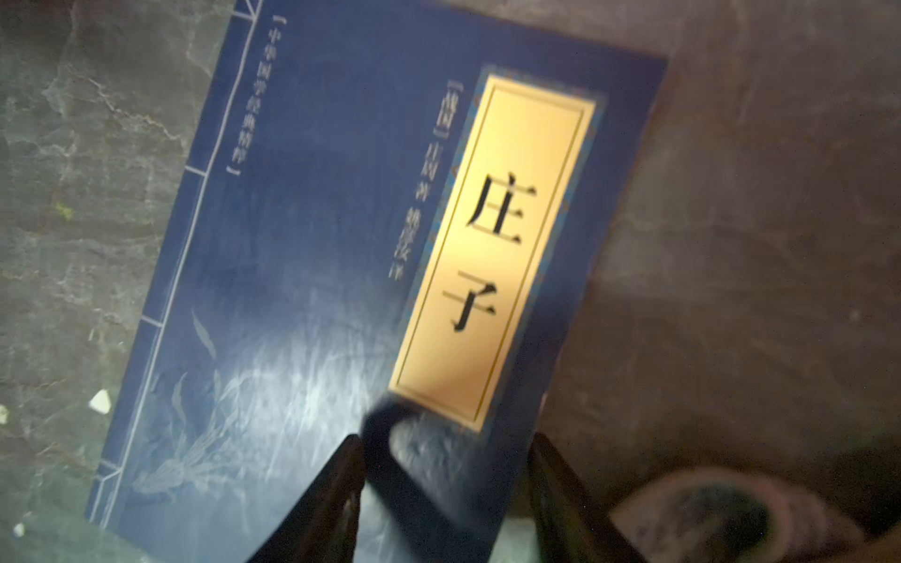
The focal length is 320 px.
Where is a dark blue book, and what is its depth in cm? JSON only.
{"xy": [414, 149], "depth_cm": 9.5}
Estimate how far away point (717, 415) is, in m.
0.10
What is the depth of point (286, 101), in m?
0.10
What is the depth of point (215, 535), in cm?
10.5
